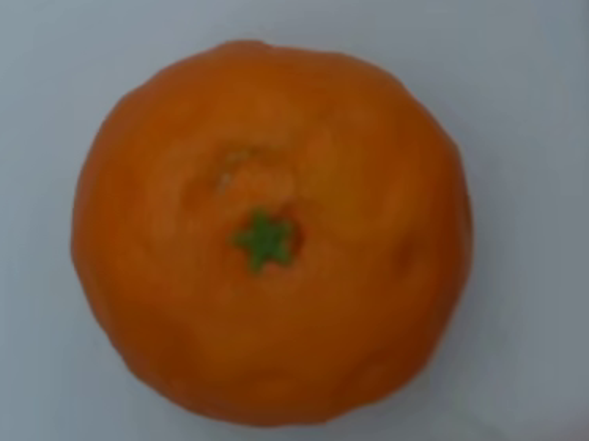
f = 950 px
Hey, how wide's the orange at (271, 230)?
2.7in
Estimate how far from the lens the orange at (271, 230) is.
5.7in
